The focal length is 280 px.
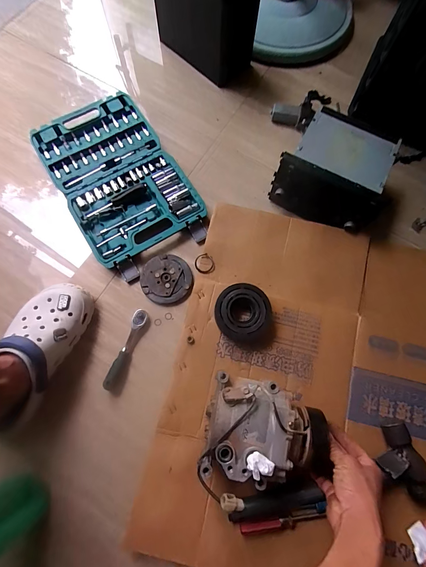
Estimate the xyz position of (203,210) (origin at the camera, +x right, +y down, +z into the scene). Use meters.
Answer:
(-0.019, -0.151, 0.580)

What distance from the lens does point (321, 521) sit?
44.0 cm

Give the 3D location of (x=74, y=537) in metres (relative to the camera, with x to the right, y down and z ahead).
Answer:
(-0.224, 0.412, 0.457)

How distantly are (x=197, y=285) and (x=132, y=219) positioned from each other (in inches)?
7.60

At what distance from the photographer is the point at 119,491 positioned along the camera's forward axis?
47.0 centimetres

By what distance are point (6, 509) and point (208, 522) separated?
29.6cm

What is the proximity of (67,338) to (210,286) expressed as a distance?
269 mm

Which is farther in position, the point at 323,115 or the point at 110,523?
the point at 323,115

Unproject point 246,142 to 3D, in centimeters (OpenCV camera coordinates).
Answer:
(7.9, -33.2, 66.3)

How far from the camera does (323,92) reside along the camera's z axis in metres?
0.722

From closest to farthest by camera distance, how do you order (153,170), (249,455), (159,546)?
(249,455) < (159,546) < (153,170)

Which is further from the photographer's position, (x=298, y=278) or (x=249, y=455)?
(x=298, y=278)

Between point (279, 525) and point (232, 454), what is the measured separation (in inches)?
6.68

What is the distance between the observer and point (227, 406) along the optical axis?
15.71 inches

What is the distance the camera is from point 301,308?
0.543 metres

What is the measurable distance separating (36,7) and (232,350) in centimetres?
90.3

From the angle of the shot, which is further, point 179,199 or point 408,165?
point 408,165

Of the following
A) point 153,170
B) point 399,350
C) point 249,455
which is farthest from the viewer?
point 153,170

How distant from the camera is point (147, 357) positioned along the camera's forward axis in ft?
1.711

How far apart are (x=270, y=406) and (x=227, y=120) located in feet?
2.056

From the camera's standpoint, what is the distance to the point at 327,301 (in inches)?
21.34

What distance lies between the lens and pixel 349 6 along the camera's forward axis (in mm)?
776

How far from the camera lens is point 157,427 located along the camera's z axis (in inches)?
19.12
